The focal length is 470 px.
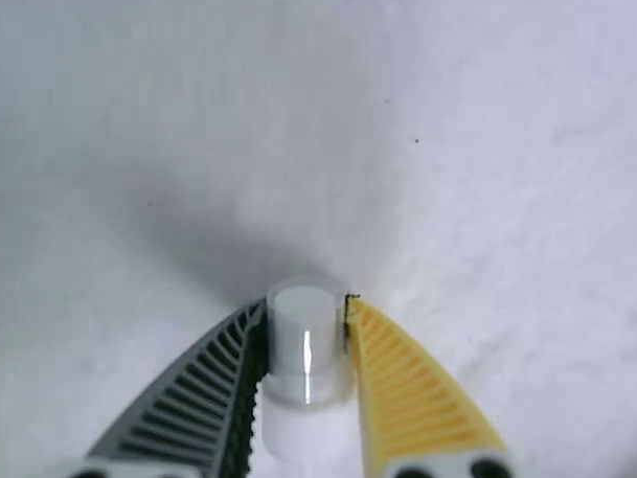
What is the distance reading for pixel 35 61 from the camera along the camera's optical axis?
0.358 ft

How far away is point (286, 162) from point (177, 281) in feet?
0.137

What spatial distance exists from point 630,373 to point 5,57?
18.8cm

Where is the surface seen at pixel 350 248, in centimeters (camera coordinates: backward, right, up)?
(-12.5, 0.9, -0.3)

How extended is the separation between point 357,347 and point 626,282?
83mm

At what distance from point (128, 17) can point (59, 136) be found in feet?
0.105

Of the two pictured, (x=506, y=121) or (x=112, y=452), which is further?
(x=506, y=121)

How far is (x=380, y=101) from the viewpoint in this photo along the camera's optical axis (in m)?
0.117

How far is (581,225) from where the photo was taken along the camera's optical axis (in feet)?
0.424

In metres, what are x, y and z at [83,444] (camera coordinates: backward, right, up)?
(-0.132, -0.065, -0.057)

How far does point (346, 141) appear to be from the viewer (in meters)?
0.118

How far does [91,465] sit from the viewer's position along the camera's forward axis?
0.243 ft

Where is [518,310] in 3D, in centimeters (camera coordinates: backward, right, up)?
(-13.3, 5.6, -2.0)

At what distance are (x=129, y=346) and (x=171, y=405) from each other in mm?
44

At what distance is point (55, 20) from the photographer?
0.107 m

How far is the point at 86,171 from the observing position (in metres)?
0.116

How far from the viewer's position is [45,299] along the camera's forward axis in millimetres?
122

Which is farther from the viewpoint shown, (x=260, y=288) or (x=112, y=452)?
(x=260, y=288)

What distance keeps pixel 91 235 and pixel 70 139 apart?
0.024 m

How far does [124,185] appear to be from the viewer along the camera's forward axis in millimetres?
117

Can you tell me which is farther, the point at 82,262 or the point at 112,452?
the point at 82,262
